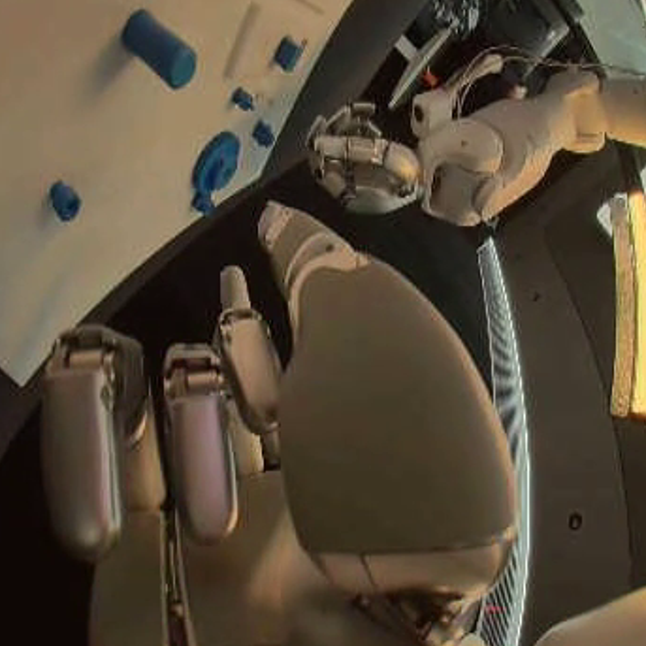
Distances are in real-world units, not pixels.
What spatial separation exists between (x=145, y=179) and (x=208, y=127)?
2.72 inches

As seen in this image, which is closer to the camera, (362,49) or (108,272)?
(108,272)

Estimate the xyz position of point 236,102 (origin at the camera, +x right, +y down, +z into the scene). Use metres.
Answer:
(-0.077, -0.162, 0.189)

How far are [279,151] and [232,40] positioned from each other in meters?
0.277

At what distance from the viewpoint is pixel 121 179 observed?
0.128 m

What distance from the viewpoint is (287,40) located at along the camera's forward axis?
166mm

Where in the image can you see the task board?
[29,172]

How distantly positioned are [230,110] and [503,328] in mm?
2165

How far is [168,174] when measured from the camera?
178 millimetres

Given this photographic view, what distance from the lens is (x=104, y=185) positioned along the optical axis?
0.115m

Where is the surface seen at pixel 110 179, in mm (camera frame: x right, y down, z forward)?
(-136, -75, 117)

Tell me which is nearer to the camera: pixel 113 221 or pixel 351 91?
pixel 113 221

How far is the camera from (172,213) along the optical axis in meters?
0.225

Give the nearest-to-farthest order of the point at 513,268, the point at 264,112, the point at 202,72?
the point at 202,72 < the point at 264,112 < the point at 513,268

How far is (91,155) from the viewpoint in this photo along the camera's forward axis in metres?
0.089

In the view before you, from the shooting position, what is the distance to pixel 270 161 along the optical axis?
0.391 metres

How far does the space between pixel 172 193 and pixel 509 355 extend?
2.081m

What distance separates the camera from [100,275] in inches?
6.51
